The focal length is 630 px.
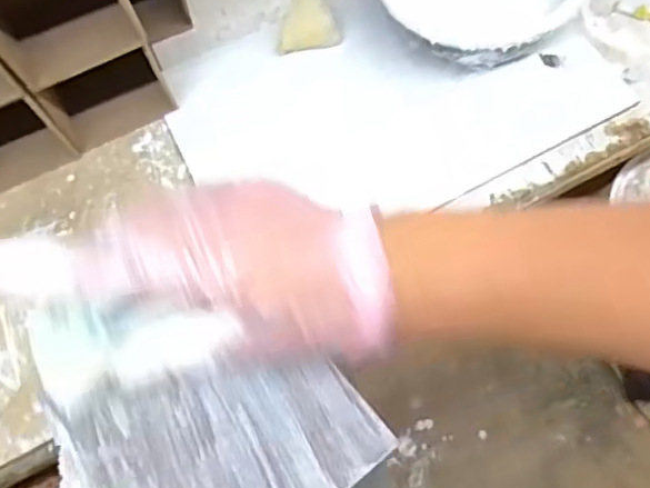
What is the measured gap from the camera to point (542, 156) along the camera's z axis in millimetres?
634

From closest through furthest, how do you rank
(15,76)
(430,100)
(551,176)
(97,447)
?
(97,447) < (15,76) < (551,176) < (430,100)

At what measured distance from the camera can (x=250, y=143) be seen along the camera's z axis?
0.687 m

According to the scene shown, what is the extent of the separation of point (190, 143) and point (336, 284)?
0.472 m

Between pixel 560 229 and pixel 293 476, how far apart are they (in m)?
0.148

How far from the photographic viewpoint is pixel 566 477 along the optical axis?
116.1cm

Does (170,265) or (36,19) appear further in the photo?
(36,19)

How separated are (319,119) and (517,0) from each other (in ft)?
0.791

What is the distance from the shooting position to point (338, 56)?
0.704 m

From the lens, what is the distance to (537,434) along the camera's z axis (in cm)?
119.3

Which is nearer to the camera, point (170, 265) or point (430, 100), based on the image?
point (170, 265)

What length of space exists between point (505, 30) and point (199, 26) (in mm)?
360

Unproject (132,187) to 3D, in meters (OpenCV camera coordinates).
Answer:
(-0.197, -0.059, 0.667)

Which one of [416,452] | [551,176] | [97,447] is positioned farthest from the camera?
[416,452]

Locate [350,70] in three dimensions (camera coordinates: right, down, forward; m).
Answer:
(0.029, -0.194, 0.702)

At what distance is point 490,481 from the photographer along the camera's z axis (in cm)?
116.6

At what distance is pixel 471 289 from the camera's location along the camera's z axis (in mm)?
249

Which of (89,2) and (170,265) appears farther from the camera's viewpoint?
(89,2)

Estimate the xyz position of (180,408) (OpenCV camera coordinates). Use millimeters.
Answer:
(-61, 69, 276)

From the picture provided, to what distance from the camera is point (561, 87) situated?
654 mm

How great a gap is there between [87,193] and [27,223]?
6.3 cm

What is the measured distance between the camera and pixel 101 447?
0.264 meters

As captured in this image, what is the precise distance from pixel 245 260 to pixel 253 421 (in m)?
0.083
